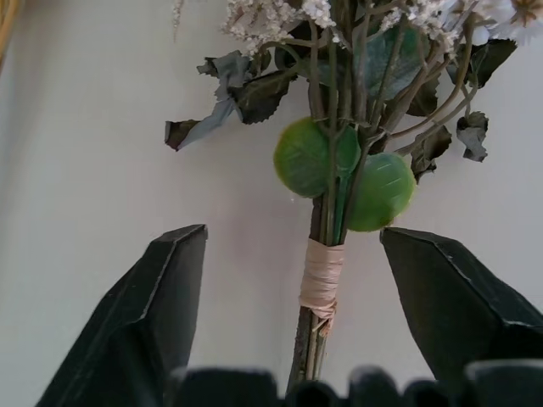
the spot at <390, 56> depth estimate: 4.3 in.
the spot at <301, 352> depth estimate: 4.7 in.
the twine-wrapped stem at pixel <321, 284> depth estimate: 4.5 in.
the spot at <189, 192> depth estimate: 6.1 in.
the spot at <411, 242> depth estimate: 3.7 in.
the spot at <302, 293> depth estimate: 4.7 in.
